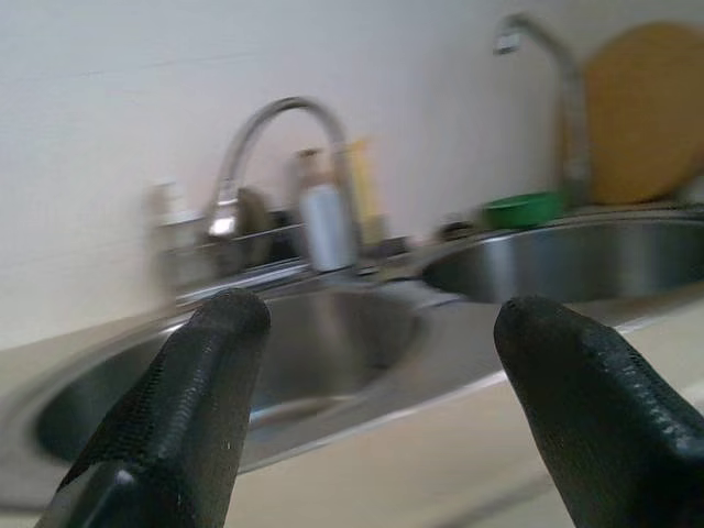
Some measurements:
Is pixel (582, 54) further back in the scene than the white bottle located at (328, 226)?
Answer: yes
Give me the depth of the green bowl located at (521, 208).
Answer: 0.747 m
How far back from the lens is pixel (443, 88)?
Answer: 0.803 m
Is the camera more than 0.35 m away from pixel (576, 139)?
Answer: yes
Report the depth value at pixel (549, 386).
Answer: 0.080 m
Tell me the distance from the viewpoint to pixel (539, 317).
Answer: 0.088 m
